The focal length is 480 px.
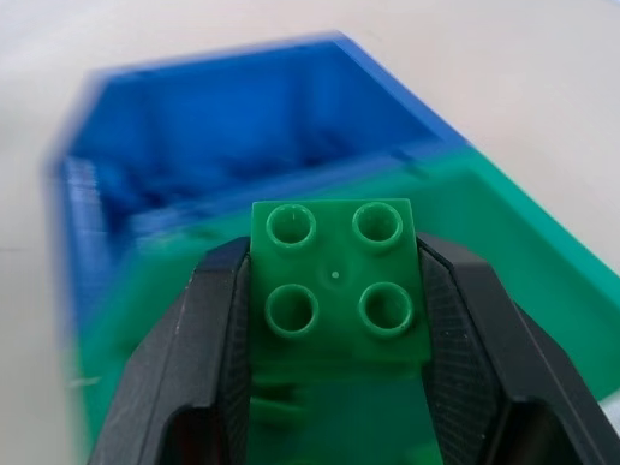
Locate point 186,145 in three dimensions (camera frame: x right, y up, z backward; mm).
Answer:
(-69, 49, -265)

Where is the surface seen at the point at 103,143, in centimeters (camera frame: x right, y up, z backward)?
(-10.5, 4.5, -23.9)

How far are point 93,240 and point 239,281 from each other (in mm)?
133

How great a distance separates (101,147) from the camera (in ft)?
0.783

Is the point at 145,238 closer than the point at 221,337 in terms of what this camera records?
No

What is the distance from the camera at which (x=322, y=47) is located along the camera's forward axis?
26.4 cm

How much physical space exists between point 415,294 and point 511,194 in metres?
0.112

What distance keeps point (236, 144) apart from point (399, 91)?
0.334 feet

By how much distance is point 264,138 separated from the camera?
28.4 cm

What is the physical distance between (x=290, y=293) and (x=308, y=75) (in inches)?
8.47

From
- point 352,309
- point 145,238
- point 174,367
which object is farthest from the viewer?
point 145,238

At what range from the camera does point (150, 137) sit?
0.251m

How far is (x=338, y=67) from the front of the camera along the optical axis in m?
0.265

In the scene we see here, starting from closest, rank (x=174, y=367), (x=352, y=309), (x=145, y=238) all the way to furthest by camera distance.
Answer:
(x=174, y=367), (x=352, y=309), (x=145, y=238)

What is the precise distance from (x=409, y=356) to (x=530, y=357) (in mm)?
21

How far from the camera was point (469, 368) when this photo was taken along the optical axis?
0.064m

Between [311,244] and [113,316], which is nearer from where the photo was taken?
[311,244]

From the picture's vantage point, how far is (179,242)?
151 mm

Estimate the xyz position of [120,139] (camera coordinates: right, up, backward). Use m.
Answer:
(-0.098, 0.048, -0.244)

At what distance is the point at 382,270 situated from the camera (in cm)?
8.5

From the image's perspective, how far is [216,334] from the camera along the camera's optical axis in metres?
0.064

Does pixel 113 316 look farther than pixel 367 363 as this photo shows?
Yes

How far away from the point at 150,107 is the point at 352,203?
185 millimetres
